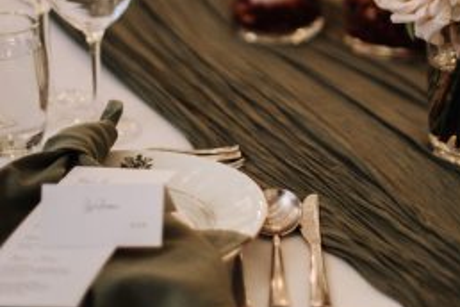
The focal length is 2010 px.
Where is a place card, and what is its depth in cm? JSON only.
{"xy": [106, 209], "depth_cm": 158.2}
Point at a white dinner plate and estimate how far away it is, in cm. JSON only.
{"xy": [204, 190], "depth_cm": 168.6}
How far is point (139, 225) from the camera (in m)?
1.569
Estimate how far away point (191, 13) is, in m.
2.160
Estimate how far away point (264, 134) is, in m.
1.837
